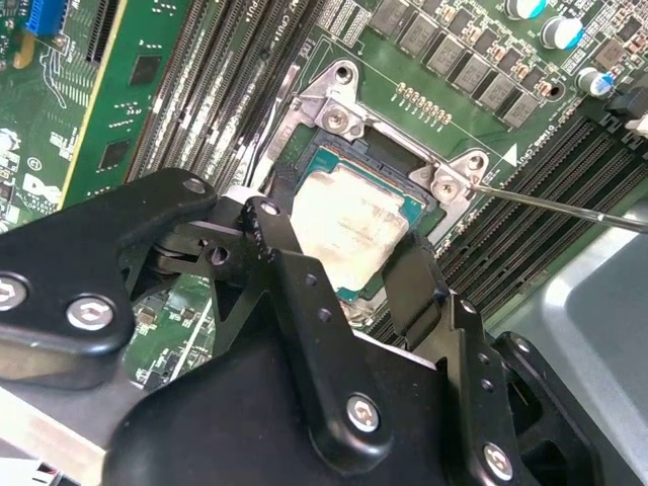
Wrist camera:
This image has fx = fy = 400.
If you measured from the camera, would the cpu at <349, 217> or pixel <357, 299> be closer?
The cpu at <349, 217>.
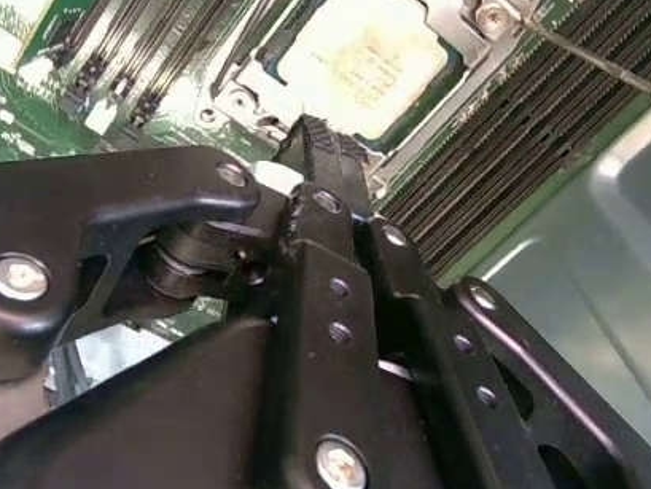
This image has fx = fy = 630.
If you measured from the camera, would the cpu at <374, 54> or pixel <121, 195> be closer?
Pixel <121, 195>.
